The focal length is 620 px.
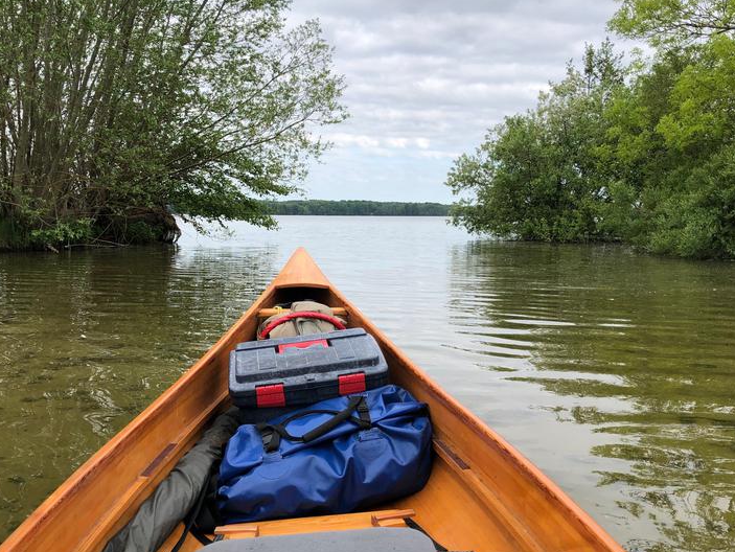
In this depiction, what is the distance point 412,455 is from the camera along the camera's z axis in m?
2.70

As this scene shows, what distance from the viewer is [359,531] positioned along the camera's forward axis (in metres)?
1.83

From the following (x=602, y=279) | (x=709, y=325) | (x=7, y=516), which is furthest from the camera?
(x=602, y=279)

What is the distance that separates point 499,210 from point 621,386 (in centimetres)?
2447

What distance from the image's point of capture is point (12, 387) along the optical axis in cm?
445

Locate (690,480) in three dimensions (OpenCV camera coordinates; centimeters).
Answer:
(161, 102, 308)

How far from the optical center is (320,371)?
10.2 feet

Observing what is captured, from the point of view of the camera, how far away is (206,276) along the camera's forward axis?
12146 millimetres

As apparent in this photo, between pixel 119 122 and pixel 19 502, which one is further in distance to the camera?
pixel 119 122

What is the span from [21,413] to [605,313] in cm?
685

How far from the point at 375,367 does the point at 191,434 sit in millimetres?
968

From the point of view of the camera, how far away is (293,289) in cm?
681

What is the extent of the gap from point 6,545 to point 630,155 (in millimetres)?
24569

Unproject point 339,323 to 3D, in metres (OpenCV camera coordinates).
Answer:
(-0.20, 0.34, 4.43)

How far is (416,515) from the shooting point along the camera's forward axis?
8.42 ft

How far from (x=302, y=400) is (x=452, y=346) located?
3.25 meters

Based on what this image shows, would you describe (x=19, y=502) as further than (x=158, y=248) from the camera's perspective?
No

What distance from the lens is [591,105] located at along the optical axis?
1070 inches

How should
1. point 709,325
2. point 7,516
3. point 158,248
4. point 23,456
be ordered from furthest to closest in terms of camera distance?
point 158,248 → point 709,325 → point 23,456 → point 7,516

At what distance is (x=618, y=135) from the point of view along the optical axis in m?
23.8

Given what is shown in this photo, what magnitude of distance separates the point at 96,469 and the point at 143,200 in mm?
16469

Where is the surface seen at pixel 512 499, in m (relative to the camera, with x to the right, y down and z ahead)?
(0.52, 0.80, 2.20)
